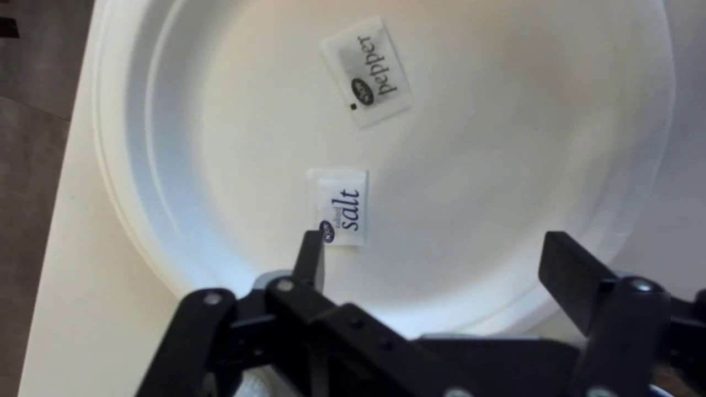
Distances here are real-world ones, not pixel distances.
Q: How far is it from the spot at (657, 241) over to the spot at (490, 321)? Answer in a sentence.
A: A string stretched from the spot at (657, 241) to the spot at (490, 321) would measure 93 millimetres.
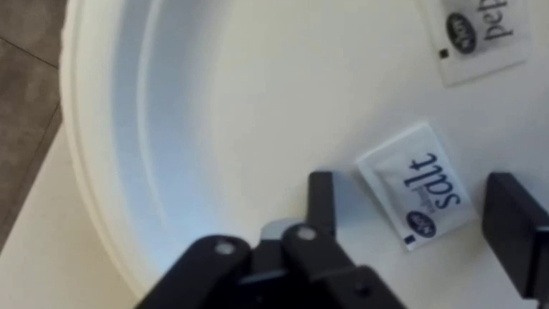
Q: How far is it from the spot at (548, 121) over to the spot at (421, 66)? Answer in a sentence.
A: A string stretched from the spot at (548, 121) to the spot at (421, 66) would measure 44 millimetres.
